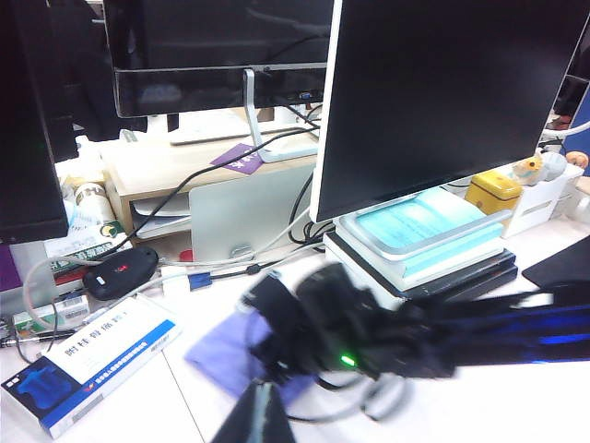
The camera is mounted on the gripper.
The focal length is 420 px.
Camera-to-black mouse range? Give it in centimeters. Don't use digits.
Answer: sixty-four centimetres
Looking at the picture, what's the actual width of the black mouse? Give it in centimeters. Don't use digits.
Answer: seven centimetres
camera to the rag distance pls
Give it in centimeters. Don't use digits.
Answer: fifty-eight centimetres
